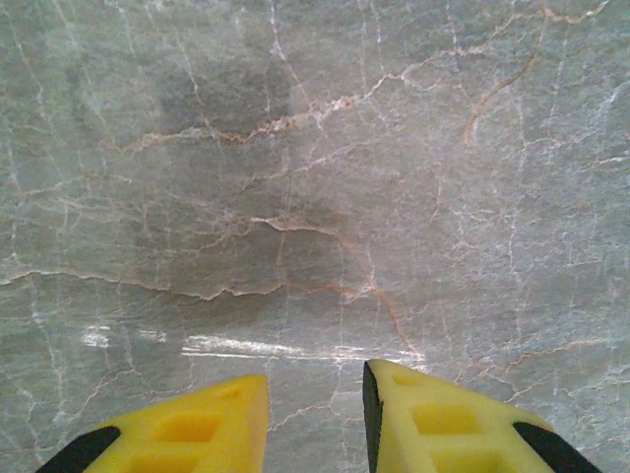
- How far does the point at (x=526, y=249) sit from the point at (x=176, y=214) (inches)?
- ~4.2 inches
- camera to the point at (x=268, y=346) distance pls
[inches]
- ~4.6 inches
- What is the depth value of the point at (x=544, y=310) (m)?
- ~0.133 meters
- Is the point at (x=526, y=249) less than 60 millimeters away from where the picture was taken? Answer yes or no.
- No
